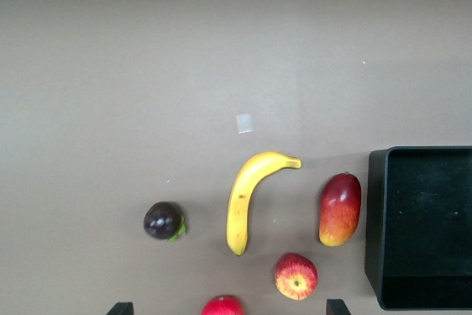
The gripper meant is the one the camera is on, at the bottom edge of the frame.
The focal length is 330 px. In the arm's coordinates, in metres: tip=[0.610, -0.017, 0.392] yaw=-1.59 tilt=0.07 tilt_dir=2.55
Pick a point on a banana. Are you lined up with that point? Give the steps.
Banana: at (240, 198)
Going straight down, the gripper lands at: (255, 187)
Error right in the image: about -0.024 m
Error up in the image: about -0.012 m
Image right, in the arm's axes = (cos(yaw), sin(yaw)) = (cos(-1.59), sin(-1.59)) = (-0.019, -1.000)
Image up, in the arm's axes = (-sin(yaw), cos(yaw)) = (1.000, -0.019)
Move = error right * image right + error up * image up = -0.024 * (-0.019, -1.000) + (-0.012) * (1.000, -0.019) = (-0.012, 0.024) m
Target = tip + move = (0.610, -0.017) + (-0.012, 0.024) = (0.598, 0.007) m
Distance to move = sqrt((-0.012)^2 + 0.024^2) = 0.027 m
Lined up (within 0.02 m)? 0.027 >= 0.02, so no
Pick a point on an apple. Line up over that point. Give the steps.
Apple: at (297, 276)
Going straight down, the gripper lands at: (255, 187)
Error right in the image: about 0.066 m
Error up in the image: about -0.133 m
Image right, in the arm's axes = (cos(yaw), sin(yaw)) = (cos(-1.59), sin(-1.59)) = (-0.019, -1.000)
Image up, in the arm's axes = (-sin(yaw), cos(yaw)) = (1.000, -0.019)
Move = error right * image right + error up * image up = 0.066 * (-0.019, -1.000) + (-0.133) * (1.000, -0.019) = (-0.134, -0.063) m
Target = tip + move = (0.610, -0.017) + (-0.134, -0.063) = (0.476, -0.080) m
Distance to move = sqrt((-0.134)^2 + (-0.063)^2) = 0.148 m
Lined up before the move (within 0.02 m)? 0.148 >= 0.02, so no
